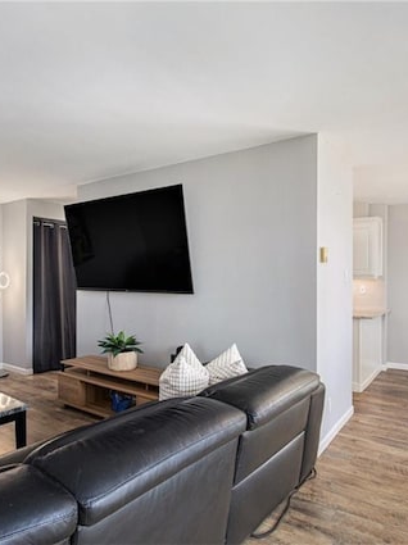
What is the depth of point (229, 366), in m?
2.836
